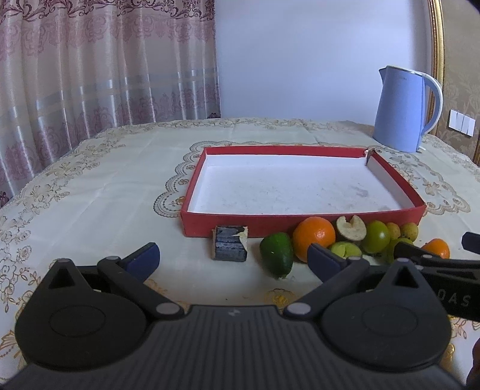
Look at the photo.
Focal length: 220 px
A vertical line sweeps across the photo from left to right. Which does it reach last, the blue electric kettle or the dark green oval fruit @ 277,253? the blue electric kettle
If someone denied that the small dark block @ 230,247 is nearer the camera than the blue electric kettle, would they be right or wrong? wrong
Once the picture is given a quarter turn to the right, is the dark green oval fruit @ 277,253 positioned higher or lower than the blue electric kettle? higher
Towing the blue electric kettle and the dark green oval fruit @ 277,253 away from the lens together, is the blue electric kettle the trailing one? no
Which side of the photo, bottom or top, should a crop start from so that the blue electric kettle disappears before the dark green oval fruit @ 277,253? top
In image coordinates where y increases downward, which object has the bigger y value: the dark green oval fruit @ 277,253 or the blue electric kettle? the dark green oval fruit
